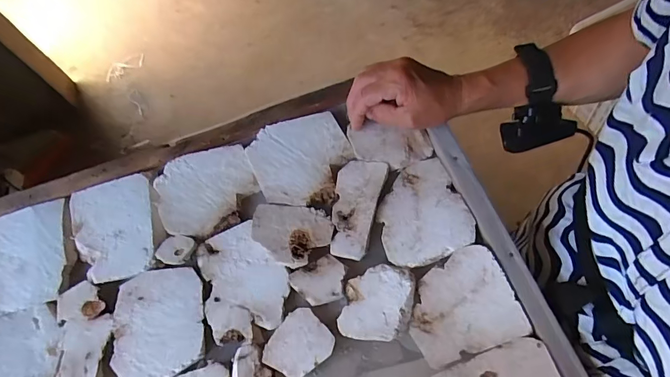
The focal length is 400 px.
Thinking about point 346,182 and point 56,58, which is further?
point 56,58

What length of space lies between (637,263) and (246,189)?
0.35 metres

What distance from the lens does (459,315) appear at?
0.37 metres

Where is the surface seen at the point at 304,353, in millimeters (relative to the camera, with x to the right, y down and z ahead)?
(-29, 155, 374)

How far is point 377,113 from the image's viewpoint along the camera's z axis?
0.43 metres

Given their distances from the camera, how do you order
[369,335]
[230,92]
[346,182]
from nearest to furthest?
[369,335] < [346,182] < [230,92]

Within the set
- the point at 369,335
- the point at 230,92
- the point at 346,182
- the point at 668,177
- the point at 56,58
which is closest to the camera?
the point at 668,177

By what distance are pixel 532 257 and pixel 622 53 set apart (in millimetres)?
216

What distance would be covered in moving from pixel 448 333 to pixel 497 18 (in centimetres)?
148.4

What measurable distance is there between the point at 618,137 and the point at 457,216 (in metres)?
0.16

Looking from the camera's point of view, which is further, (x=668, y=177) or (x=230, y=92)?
(x=230, y=92)

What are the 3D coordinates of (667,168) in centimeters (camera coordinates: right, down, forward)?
(18.3, -1.1, 21.9)

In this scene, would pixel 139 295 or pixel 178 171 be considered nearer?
pixel 139 295

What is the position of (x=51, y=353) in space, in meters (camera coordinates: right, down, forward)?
(-0.283, 0.164, 0.397)

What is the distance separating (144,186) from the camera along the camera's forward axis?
0.44 meters

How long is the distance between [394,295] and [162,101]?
156.6 cm

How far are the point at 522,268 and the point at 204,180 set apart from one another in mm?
339

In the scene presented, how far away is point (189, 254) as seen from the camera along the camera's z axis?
1.369ft

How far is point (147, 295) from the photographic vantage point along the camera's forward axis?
1.332ft

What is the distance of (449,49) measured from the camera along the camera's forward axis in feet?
4.92

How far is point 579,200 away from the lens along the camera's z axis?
41.2 centimetres

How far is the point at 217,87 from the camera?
1585 mm

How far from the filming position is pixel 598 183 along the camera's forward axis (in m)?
0.28
